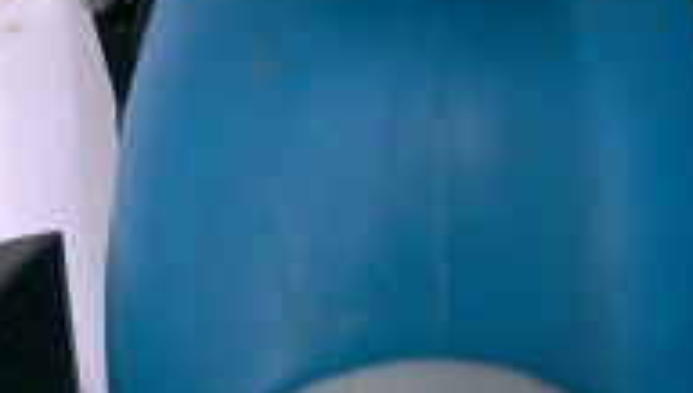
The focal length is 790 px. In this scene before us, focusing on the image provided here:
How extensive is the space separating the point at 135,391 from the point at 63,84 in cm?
21.7

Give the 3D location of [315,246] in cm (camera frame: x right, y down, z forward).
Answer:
(-0.3, 0.4, 6.6)

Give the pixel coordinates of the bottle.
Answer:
[424, 156]

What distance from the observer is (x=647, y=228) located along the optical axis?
6.8cm

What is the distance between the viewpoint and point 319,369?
0.066 meters

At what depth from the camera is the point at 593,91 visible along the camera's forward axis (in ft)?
0.225

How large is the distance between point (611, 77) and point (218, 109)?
0.034 metres

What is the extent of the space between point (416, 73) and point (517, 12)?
1.1 cm

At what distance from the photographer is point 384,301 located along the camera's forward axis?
0.215 feet

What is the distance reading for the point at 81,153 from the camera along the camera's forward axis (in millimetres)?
275

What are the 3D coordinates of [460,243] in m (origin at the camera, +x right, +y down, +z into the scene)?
(0.009, 0.004, 0.066)

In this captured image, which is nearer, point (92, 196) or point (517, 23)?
point (517, 23)

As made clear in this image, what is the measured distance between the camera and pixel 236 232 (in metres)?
0.068

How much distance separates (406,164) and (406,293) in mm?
11

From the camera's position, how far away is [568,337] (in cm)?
6.6

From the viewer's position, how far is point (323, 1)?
7.0 cm

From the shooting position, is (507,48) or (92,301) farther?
(92,301)

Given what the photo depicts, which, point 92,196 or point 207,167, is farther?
point 92,196
